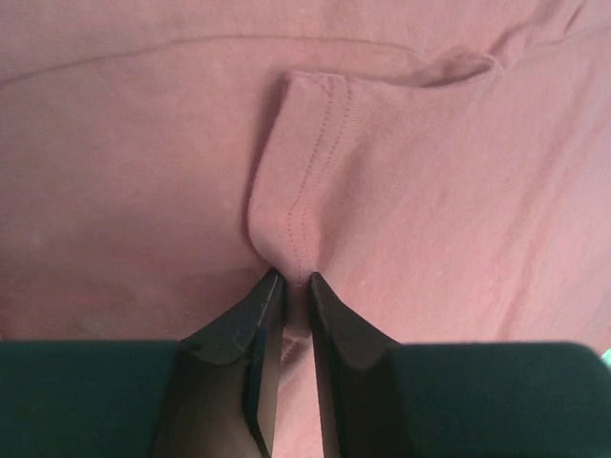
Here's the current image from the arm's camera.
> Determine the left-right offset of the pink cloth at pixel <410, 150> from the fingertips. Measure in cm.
Probably 4.9 centimeters to the right.
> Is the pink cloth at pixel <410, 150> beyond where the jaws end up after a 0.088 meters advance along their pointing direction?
No.
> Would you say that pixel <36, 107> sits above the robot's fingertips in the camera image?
Yes.
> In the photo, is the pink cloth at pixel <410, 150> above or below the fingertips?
In the photo, the pink cloth at pixel <410, 150> is above the fingertips.
